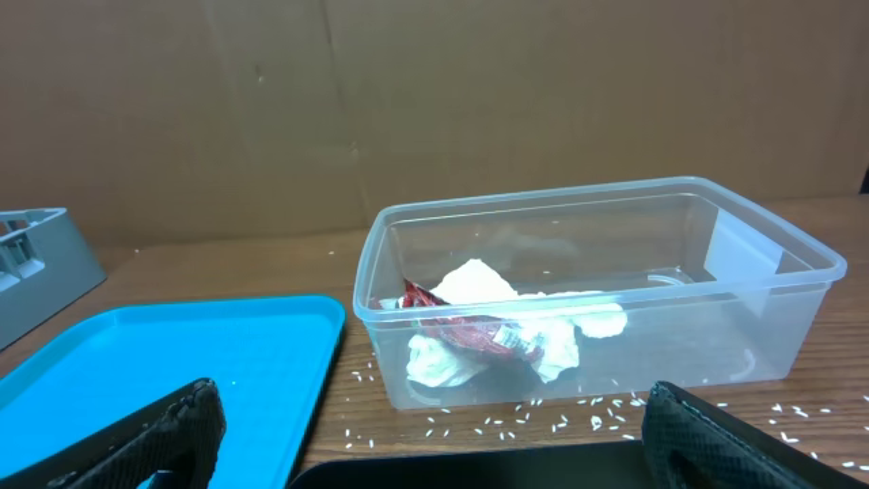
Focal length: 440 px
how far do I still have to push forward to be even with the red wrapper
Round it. 0.17 m
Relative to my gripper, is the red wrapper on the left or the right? right
